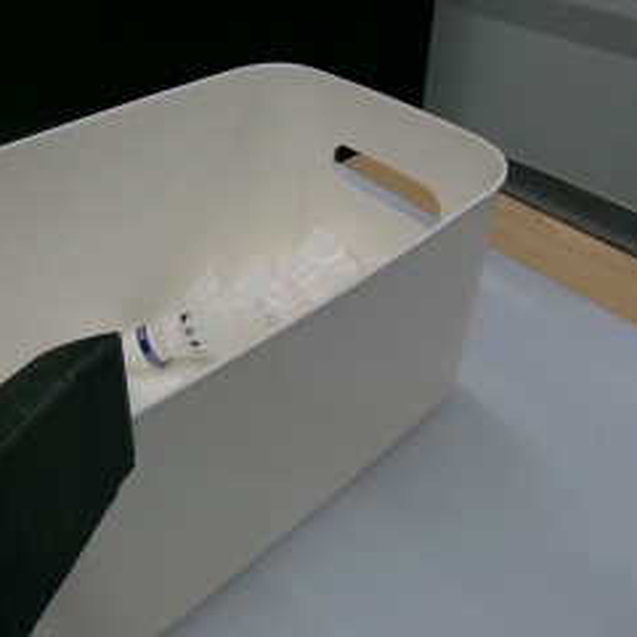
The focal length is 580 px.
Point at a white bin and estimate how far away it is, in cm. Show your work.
Position in the image: (19, 253)
Opposite edges: (89, 117), (243, 566)
Apparent size = √((243 - 89)² + (566 - 117)²) = 475 px
Actual size ≈ 22.6 cm
Depth = focal length × actual size / apparent size = 580 × 22.6 / 475 = 27.6 cm
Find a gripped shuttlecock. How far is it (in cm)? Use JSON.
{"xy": [226, 314], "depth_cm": 33.3}
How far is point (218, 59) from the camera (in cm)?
109.9
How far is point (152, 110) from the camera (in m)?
0.300
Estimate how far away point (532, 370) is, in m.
0.353
